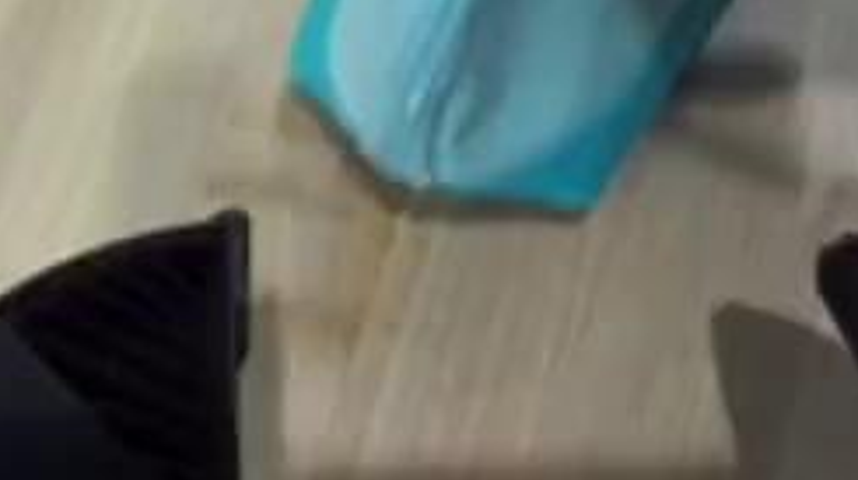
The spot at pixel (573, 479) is 0.0 cm above the table.
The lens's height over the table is 28.3 cm.
